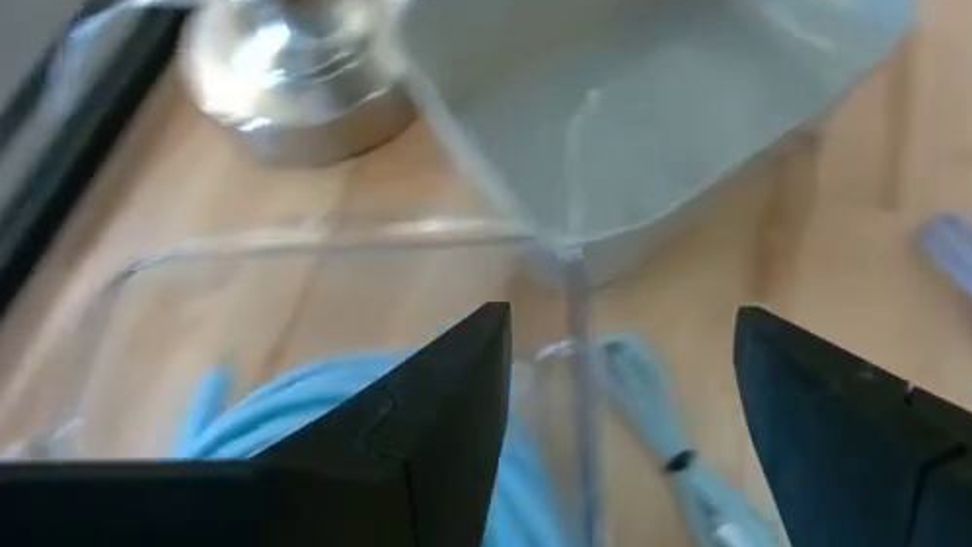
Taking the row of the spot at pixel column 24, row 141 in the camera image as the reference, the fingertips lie below it.
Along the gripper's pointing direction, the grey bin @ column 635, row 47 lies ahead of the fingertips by 26.6 cm.
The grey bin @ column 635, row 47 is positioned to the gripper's right.
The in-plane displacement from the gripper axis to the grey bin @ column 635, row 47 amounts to 2.8 cm to the right and 2.7 cm up.
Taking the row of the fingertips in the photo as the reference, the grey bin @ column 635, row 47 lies above it.
